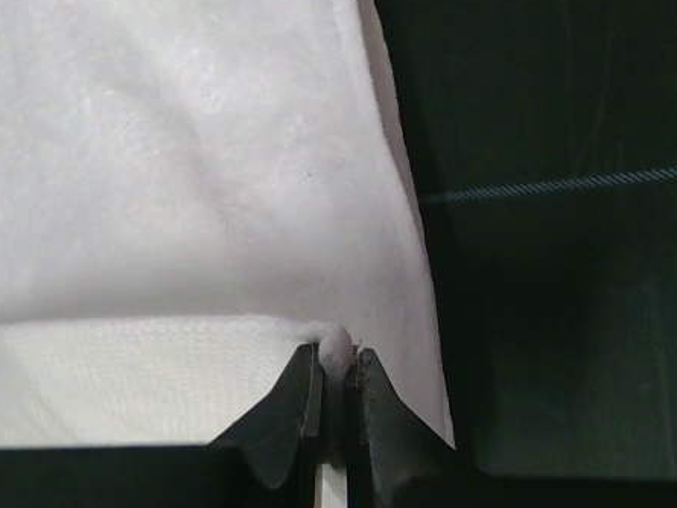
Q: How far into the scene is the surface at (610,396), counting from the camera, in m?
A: 0.176 m
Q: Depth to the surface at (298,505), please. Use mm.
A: 81 mm
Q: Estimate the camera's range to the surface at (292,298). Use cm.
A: 23.3 cm
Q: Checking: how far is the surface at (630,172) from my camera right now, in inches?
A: 6.6 in
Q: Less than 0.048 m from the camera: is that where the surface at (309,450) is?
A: no
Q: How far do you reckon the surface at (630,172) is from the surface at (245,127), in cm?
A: 14.1 cm
